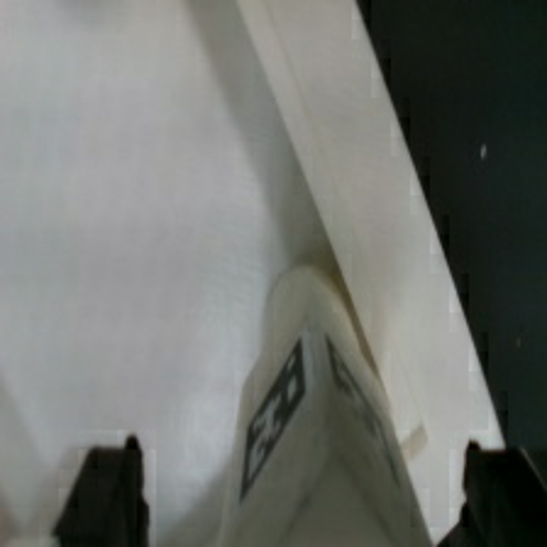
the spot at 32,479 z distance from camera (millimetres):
155
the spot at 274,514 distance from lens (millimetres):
66
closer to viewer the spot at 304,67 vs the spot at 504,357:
spot at 304,67
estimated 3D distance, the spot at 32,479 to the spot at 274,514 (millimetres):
135
